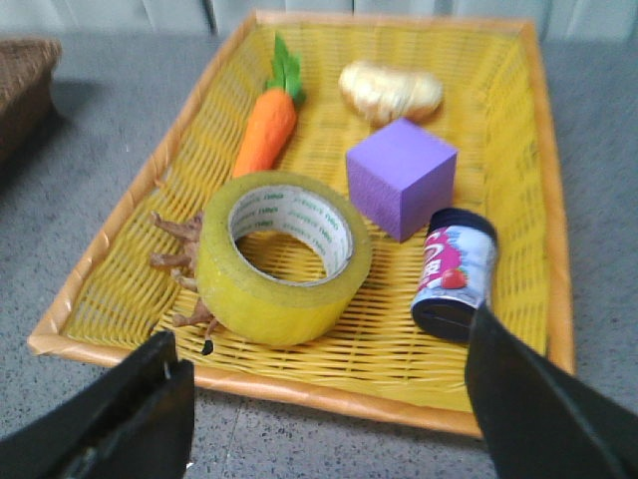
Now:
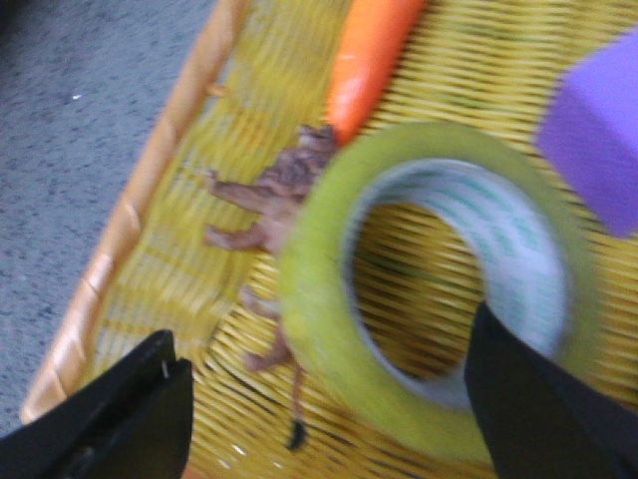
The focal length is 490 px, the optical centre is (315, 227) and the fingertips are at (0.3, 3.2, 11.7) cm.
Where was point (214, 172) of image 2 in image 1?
[157, 214]
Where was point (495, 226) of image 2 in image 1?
[320, 227]
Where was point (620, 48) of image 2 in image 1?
[377, 135]
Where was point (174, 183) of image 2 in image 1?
[131, 227]
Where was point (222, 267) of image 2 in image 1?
[160, 281]
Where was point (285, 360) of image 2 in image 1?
[202, 321]
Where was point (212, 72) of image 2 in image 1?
[158, 174]
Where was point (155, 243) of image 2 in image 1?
[117, 258]
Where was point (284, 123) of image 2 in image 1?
[201, 204]
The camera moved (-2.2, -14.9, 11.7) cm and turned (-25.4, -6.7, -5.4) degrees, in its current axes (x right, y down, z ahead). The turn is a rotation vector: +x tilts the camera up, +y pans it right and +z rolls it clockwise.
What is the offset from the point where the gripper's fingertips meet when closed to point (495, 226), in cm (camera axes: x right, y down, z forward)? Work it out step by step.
In image 1: (320, 227)
Lens distortion: small
Corrected for the turn = (320, 227) rotated by (25.4, 6.7, 5.4) degrees = (393, -3)
Parallax in y = -3 - 226 = -229 px
Pixels from centre = -3 - 227 = -230 px
Depth = (focal length * move down - pixels from centre * move ahead) / parallax = (490 * (-14.9) - (-230) * 11.7) / (-229) = (-7301 - (-2691)) / (-229) = -4610 / (-229) = 20.1 cm
Right of the camera = (x - centre x) * depth / focal length = (495 - 315) * 20.1 / 490 = 7.4 cm
Down from the camera = (y - centre y) * depth / focal length = (226 - 227) * 20.1 / 490 = 0.0 cm
From the fingertips = (right, down, depth) - fingertips = (7.4, 0.0, 20.1) - (0.3, 3.2, 11.7) = (7.1, -3.2, 8.4) cm
Between the fingers? no
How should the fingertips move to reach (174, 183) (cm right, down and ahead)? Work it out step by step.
In image 1: (131, 227)
Lens distortion: small
Corrected for the turn = (131, 227) rotated by (25.4, 6.7, 5.4) degrees = (190, -18)
Parallax in y = -18 - 183 = -201 px
Pixels from centre = -18 - 227 = -245 px
Depth = (focal length * move down - pixels from centre * move ahead) / parallax = (490 * (-14.9) - (-245) * 11.7) / (-201) = (-7301 - (-2866.5)) / (-201) = -4434.5 / (-201) = 22.1 cm
Right of the camera = (x - centre x) * depth / focal length = (174 - 315) * 22.1 / 490 = -6.4 cm
Down from the camera = (y - centre y) * depth / focal length = (183 - 227) * 22.1 / 490 = -2.0 cm
From the fingertips = (right, down, depth) - fingertips = (-6.4, -2.0, 22.1) - (0.3, 3.2, 11.7) = (-6.7, -5.2, 10.4) cm
Between the fingers? no
